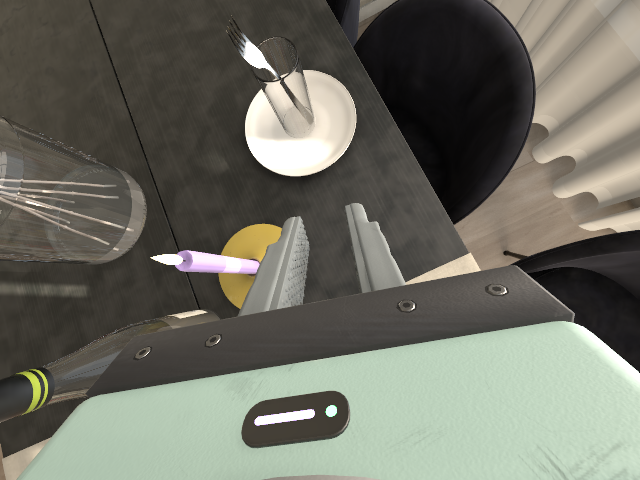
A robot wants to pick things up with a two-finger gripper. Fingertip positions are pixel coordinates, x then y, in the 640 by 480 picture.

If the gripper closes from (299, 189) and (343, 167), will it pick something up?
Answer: No

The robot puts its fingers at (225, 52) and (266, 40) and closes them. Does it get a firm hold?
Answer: Yes

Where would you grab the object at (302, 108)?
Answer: [[253, 92], [310, 65]]

